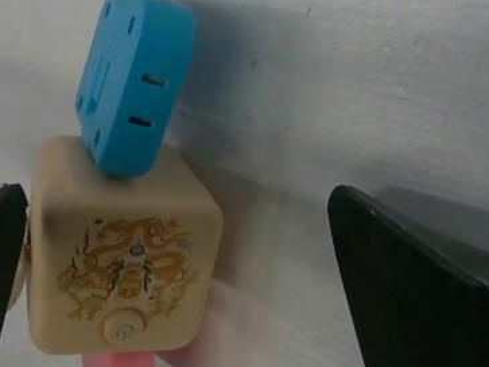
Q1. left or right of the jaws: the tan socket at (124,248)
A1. Left!

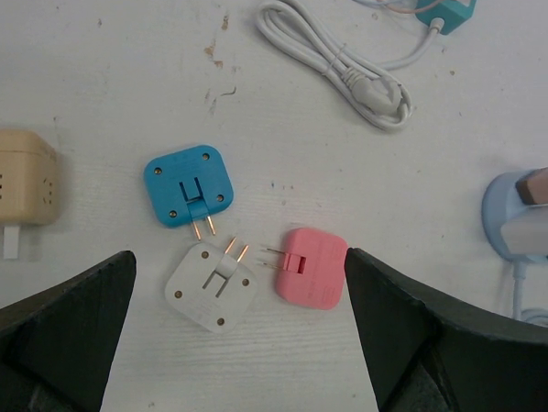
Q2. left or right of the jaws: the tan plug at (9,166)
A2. Left!

